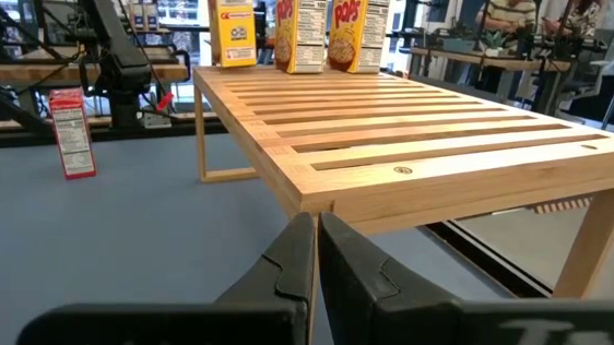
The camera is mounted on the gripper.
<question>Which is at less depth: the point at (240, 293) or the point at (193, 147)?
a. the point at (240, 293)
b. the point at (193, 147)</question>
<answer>a. the point at (240, 293)</answer>
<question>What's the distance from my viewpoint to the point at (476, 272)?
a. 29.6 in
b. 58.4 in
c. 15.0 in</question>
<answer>c. 15.0 in</answer>
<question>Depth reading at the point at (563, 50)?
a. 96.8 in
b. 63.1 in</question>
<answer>a. 96.8 in</answer>
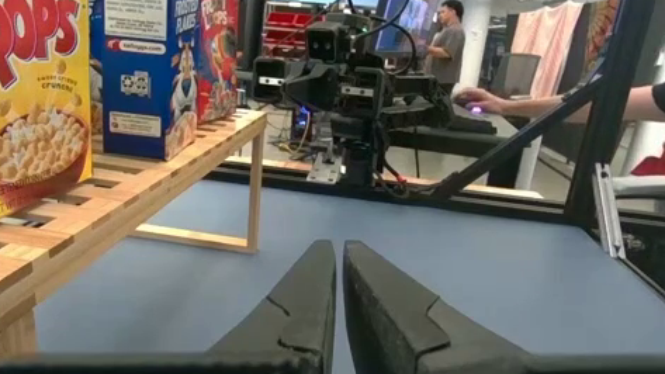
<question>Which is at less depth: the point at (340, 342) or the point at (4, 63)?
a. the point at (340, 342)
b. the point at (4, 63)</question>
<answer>b. the point at (4, 63)</answer>
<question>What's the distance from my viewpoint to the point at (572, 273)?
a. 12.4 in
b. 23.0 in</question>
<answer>b. 23.0 in</answer>
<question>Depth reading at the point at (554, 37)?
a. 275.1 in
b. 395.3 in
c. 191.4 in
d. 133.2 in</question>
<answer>c. 191.4 in</answer>
